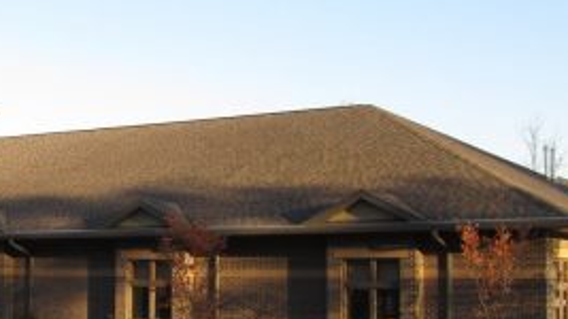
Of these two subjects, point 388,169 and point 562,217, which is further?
point 388,169

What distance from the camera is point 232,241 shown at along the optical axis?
2770 centimetres

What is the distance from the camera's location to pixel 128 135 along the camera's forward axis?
3659cm

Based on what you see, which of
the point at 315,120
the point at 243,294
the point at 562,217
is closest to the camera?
the point at 562,217

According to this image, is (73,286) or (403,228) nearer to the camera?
(403,228)

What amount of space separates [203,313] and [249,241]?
2.09m

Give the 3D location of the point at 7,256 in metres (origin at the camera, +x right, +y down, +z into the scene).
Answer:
(-7.46, 2.60, 31.21)

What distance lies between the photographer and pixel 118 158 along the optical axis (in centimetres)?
3436

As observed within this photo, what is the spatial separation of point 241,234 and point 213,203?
1.85 meters

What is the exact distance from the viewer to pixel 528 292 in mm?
24378

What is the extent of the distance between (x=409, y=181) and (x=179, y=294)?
578 cm

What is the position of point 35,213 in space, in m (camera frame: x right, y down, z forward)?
(-6.75, 1.45, 31.49)

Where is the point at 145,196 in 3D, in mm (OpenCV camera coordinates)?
(-3553, 949, 30162)

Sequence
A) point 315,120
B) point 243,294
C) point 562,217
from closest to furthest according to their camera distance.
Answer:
1. point 562,217
2. point 243,294
3. point 315,120

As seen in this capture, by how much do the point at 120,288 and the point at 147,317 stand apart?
102cm

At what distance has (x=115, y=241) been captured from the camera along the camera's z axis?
95.7 feet

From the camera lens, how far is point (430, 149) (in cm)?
2848

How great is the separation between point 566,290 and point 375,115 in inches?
315

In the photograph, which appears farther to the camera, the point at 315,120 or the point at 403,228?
the point at 315,120

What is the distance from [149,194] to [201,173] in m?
1.56

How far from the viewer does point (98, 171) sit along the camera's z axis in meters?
33.7

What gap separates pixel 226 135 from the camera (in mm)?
33784

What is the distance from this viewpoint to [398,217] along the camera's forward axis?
24946 millimetres
